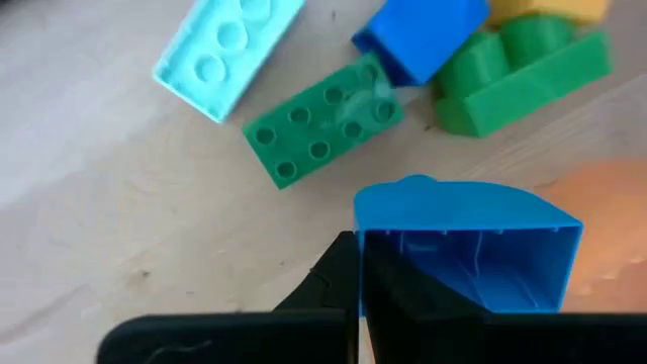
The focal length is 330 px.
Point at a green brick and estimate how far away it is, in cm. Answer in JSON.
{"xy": [347, 109], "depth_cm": 13.7}
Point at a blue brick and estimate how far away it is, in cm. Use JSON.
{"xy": [419, 29], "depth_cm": 12.1}
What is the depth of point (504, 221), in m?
0.092
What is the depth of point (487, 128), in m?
0.136
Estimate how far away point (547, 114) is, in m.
0.167
